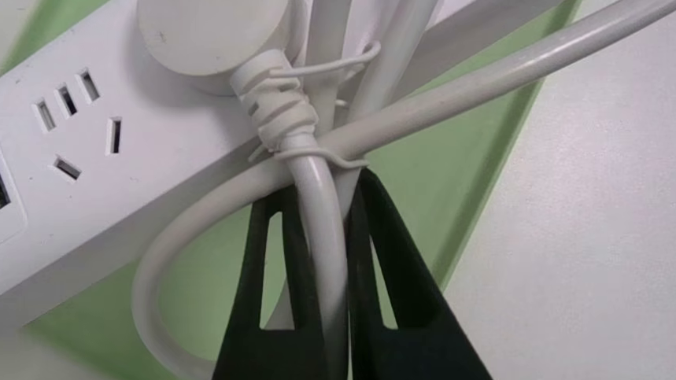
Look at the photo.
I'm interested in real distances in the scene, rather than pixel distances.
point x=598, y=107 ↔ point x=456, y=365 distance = 23.2 cm
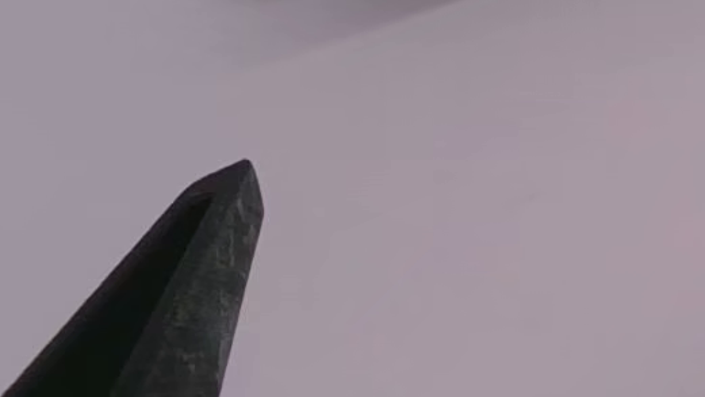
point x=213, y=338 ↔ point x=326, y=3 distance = 35.6 cm
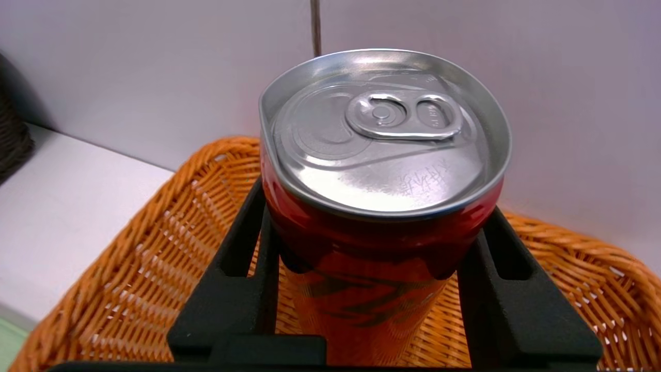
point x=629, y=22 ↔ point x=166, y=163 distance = 35.9 cm
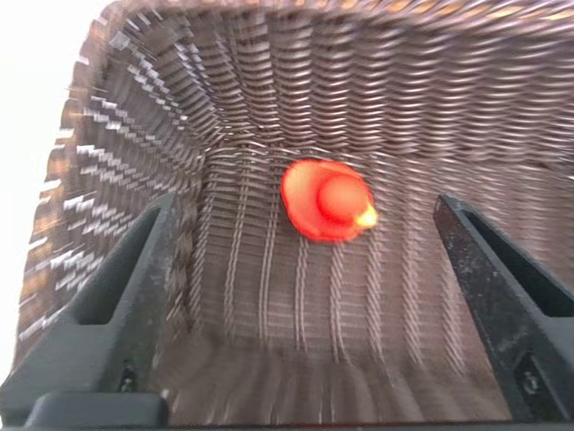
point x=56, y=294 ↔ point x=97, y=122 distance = 7.6 cm
